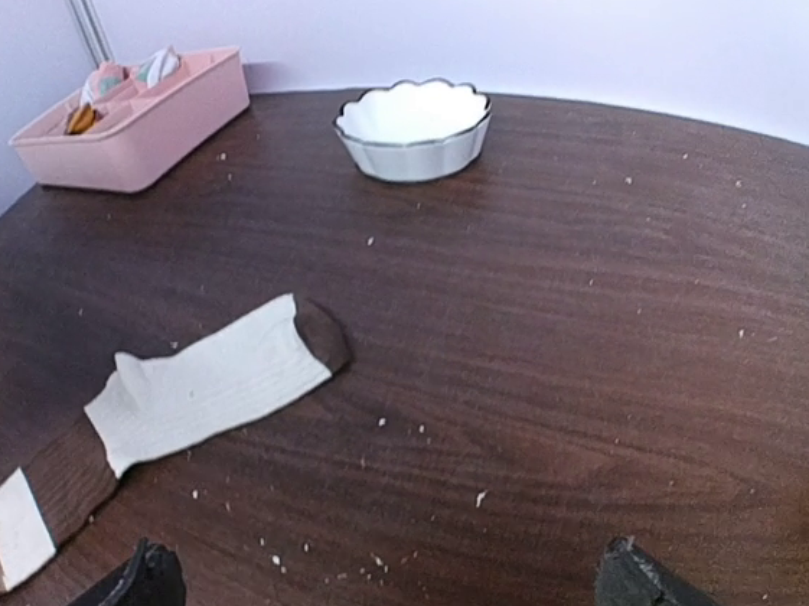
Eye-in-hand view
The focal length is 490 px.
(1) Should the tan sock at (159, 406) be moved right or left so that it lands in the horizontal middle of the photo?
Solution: right
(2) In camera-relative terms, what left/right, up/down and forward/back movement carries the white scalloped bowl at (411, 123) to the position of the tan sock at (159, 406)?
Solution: 170 mm to the left, 246 mm down and 175 mm back
